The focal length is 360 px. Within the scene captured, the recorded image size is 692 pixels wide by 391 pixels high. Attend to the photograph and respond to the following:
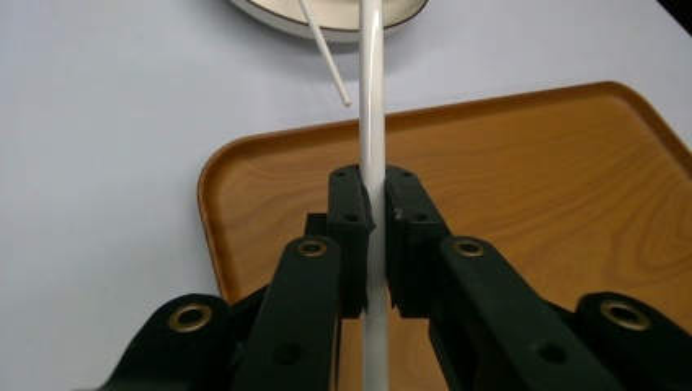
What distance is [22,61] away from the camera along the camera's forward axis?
0.615 ft

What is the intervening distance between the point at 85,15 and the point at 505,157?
28.4 cm

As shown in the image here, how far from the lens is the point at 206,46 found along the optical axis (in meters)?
0.226

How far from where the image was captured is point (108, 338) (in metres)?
0.147

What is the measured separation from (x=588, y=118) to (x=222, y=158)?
29.7 centimetres

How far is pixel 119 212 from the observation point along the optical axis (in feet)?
0.549

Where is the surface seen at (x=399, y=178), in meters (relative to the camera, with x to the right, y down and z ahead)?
(0.015, -0.005, 0.101)

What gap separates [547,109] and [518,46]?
0.075 meters

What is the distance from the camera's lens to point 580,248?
0.232 m

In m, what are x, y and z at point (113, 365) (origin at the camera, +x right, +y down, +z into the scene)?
(-0.095, 0.070, 0.143)

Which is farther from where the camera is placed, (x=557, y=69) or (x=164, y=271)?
(x=557, y=69)

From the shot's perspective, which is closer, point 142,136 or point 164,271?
point 164,271

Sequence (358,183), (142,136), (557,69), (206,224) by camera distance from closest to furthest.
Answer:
(358,183) < (206,224) < (142,136) < (557,69)

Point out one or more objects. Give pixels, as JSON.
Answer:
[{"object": "white plate", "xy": [327, 25]}]

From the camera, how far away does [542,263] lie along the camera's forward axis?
218 millimetres

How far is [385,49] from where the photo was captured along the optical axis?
270 mm

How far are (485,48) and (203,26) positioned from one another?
0.228 metres

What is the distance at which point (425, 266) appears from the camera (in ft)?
0.268
